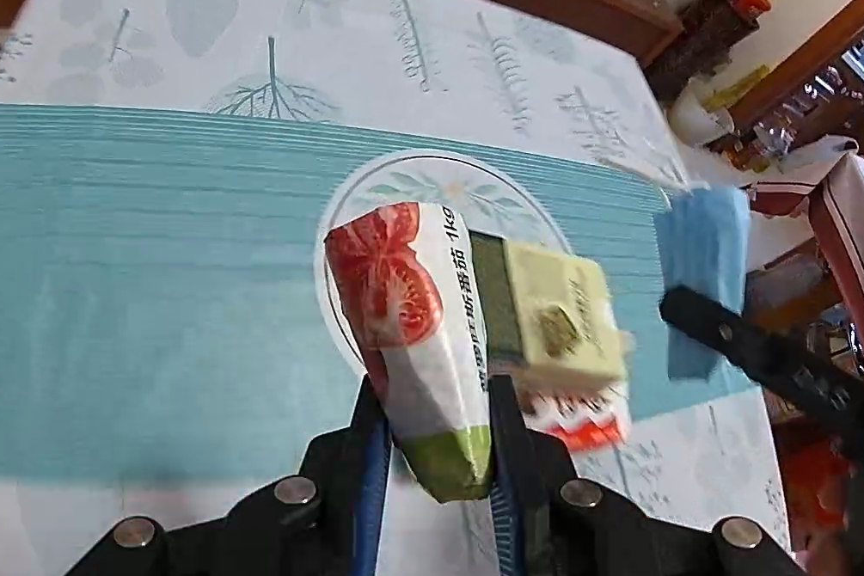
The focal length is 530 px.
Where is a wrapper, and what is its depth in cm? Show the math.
Location: (403, 260)
Edges: (364, 363), (485, 342)
Size in the image = √((485 − 364)² + (363 − 342)²) = 123 px
True size ≈ 2.4 cm
Depth = focal length × true size / size in the image = 530 × 2.4 / 123 = 10.3 cm
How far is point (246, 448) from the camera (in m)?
0.244
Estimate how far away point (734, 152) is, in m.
2.081
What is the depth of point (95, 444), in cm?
21.1
